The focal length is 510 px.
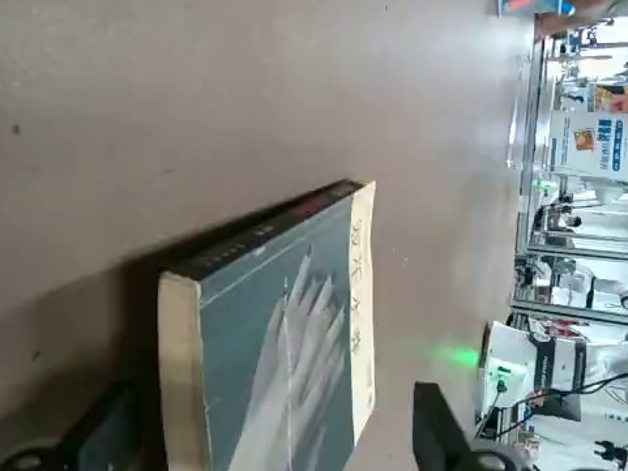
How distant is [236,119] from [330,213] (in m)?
0.068

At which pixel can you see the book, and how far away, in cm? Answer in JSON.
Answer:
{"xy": [278, 379], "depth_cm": 20.2}

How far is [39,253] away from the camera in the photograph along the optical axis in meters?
0.136

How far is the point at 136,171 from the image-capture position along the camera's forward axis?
16.5 cm

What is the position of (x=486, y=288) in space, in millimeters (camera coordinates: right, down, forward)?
(375, 116, 1108)

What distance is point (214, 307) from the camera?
0.149 metres

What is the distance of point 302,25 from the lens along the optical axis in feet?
0.837

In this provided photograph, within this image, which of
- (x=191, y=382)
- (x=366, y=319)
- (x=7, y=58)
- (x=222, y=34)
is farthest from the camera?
(x=366, y=319)

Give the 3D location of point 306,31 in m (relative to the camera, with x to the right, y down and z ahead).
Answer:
(-0.004, -0.105, 0.259)

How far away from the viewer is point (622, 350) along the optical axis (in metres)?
1.098

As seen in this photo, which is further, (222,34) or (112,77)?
(222,34)

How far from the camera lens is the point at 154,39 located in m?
0.166

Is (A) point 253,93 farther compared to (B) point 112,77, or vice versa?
(A) point 253,93

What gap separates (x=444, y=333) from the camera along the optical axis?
0.702 metres

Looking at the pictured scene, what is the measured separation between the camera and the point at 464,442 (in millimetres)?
108

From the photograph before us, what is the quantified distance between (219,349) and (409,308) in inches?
14.83

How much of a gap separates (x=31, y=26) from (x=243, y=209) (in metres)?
0.114

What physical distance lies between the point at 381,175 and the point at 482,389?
932 millimetres
